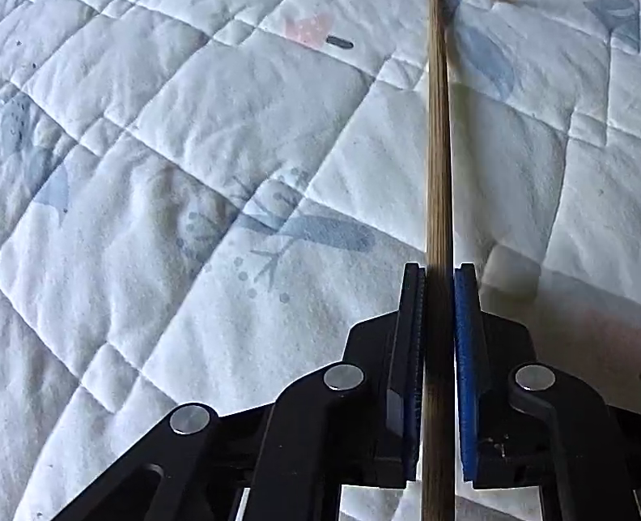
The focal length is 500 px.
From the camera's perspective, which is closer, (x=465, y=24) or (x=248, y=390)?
(x=248, y=390)

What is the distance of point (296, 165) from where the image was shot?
0.556 ft

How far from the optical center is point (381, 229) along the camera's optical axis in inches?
6.10

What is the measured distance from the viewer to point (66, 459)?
0.410 feet

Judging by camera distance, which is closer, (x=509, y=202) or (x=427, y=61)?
(x=509, y=202)

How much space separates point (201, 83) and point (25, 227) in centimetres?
9.2

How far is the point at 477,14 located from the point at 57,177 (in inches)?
7.94

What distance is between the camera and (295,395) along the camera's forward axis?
0.272 feet

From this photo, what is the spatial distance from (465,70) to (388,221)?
0.082m

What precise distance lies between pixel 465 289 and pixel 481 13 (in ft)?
0.541

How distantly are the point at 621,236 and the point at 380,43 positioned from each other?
128 mm

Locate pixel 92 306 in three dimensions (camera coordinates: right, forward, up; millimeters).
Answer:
(-73, 148, -18)

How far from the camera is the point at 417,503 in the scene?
0.381 feet

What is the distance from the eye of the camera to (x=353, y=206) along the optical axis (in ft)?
0.525

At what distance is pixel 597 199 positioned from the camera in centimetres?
15.4

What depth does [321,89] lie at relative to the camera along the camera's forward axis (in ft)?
0.613

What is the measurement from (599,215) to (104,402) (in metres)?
0.170

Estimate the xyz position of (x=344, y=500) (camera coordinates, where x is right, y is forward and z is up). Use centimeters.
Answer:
(0.3, 11.8, -6.2)

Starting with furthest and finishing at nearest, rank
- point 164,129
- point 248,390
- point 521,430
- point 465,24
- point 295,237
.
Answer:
point 465,24 > point 164,129 > point 295,237 > point 248,390 > point 521,430

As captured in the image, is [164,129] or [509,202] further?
[164,129]

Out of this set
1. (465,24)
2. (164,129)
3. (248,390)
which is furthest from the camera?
(465,24)

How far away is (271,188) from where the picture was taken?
16.6 cm

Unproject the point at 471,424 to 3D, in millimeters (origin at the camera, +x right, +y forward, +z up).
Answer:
(24, 78, -28)
